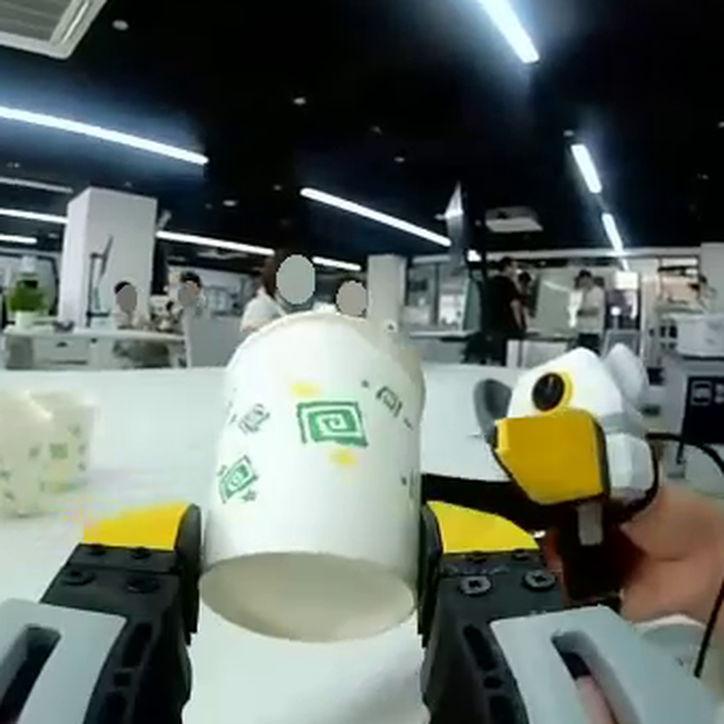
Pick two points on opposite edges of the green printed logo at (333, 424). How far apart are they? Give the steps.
True span ≈ 1.6 cm
Edges: (298, 424), (363, 424)
Apparent span = 363 - 298 = 65 px
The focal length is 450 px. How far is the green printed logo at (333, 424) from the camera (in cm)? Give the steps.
Distance = focal length · true span / apparent span = 450 · 1.6 / 65 = 11.1 cm
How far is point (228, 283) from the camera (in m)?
5.117
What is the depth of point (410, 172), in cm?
442.8
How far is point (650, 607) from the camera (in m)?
0.136
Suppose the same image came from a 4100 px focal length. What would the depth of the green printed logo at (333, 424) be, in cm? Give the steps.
Distance = focal length · true span / apparent span = 4100 · 1.6 / 65 = 100.9 cm
